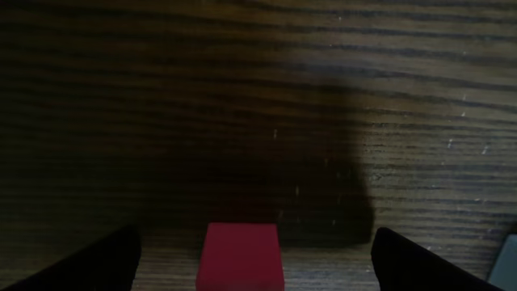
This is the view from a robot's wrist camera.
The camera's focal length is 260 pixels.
Tell me the gap between the fingertips and the red cube near <241, 259>. Report lengths in inches. Answer: about 0.5 inches
